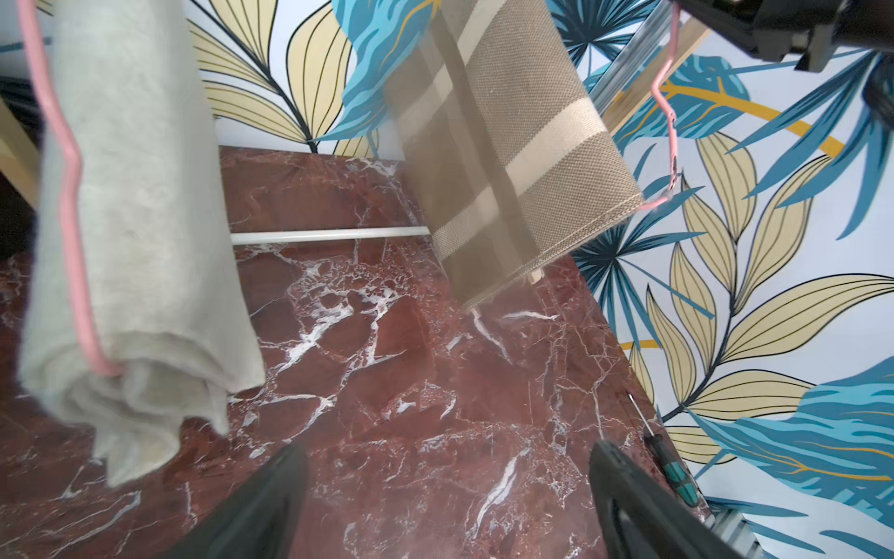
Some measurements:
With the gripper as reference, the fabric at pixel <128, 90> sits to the left.
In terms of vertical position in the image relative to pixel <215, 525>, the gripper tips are further up.
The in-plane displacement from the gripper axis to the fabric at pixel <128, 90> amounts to 16 cm to the left and 10 cm up.
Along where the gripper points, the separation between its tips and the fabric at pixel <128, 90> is 12 cm.
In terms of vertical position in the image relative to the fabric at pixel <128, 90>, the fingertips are further down.
